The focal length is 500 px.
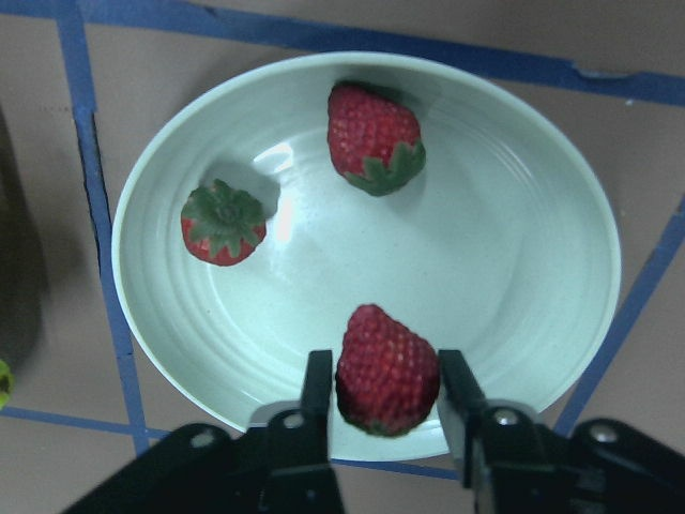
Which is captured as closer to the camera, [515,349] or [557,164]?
[557,164]

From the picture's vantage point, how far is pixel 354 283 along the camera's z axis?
218 mm

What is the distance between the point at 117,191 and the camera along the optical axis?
0.682 ft

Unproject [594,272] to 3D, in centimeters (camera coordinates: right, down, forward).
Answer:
(9.3, 0.7, 19.2)

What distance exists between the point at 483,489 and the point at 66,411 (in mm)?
283

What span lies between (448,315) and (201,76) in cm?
14.0

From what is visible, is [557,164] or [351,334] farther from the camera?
[557,164]

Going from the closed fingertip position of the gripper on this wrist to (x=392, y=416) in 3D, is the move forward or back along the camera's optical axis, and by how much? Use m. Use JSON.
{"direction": "back", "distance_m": 0.027}

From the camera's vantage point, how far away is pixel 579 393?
25.5 centimetres

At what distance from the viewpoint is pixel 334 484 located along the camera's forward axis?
0.08 m

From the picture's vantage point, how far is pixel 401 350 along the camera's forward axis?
13.7 centimetres

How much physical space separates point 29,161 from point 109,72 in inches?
2.22

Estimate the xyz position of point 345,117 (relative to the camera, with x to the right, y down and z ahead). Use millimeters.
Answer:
(-2, -42, 153)

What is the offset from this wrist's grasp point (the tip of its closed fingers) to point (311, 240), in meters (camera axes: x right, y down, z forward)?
(-0.028, -0.045, 0.048)

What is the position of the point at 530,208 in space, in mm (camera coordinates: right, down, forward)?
(67, -18, 188)

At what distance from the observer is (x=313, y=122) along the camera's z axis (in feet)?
0.57

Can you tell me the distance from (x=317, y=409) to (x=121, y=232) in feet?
0.38

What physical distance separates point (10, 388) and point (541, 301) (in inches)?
8.63

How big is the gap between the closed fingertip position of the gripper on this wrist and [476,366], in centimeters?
9.1

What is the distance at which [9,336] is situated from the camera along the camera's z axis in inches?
10.31

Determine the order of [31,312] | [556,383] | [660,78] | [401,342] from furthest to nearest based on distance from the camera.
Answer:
[31,312] → [556,383] → [660,78] → [401,342]

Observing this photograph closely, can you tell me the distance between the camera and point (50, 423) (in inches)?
11.90

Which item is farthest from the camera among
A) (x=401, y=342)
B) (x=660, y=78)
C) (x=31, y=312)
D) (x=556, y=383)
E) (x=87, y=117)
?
(x=31, y=312)

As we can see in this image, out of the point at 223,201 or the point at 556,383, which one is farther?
the point at 556,383

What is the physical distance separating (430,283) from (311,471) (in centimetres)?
13.9

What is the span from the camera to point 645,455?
96 mm

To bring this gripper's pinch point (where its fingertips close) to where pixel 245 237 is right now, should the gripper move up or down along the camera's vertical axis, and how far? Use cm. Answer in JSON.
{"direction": "up", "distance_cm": 4.5}
